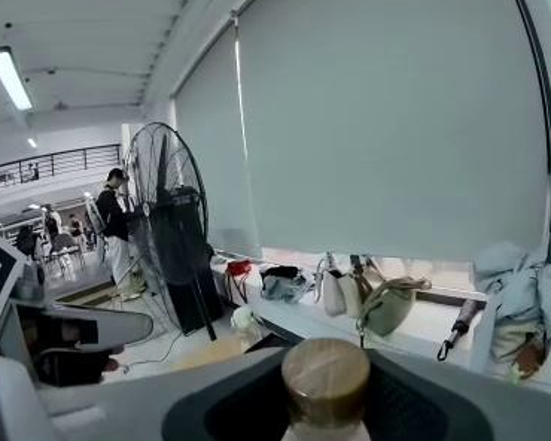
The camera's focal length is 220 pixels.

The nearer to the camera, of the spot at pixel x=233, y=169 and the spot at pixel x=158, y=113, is the spot at pixel x=233, y=169.
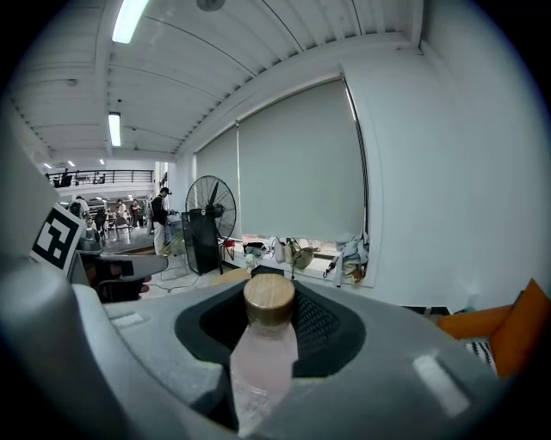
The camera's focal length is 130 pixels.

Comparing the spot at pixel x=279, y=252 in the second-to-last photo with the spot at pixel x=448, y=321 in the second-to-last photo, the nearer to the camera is the spot at pixel x=448, y=321 in the second-to-last photo.
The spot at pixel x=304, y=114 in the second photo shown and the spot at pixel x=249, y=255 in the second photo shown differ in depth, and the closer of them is the spot at pixel x=249, y=255 in the second photo shown.
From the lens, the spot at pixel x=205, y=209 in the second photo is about one hundred thirty-two centimetres away.
